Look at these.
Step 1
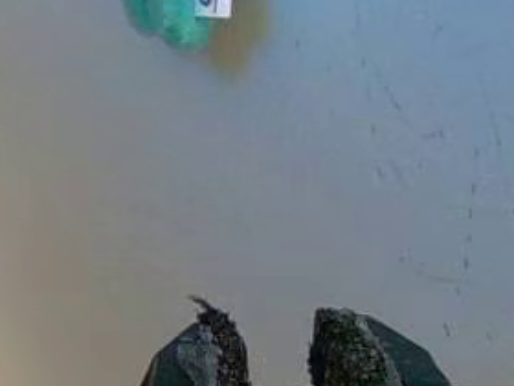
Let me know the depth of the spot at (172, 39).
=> 308mm
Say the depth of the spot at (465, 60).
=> 241mm
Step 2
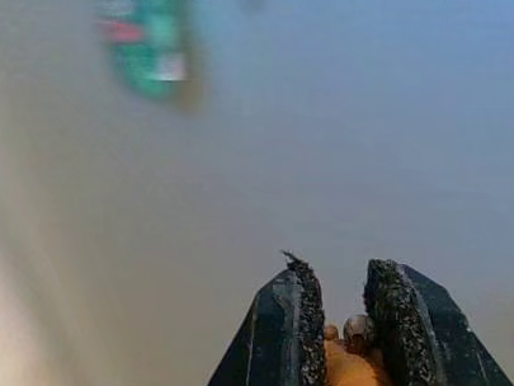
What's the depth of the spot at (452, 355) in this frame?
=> 77mm
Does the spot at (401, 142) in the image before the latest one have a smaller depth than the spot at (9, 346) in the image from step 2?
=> yes
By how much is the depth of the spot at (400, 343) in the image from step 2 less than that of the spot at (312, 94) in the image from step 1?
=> 212mm
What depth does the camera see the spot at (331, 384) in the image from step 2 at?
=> 83mm
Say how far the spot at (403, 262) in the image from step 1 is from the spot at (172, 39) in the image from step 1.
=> 129mm
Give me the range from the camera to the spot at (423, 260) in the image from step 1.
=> 286mm
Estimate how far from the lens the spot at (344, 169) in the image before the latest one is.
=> 298mm
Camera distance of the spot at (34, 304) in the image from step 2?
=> 937mm
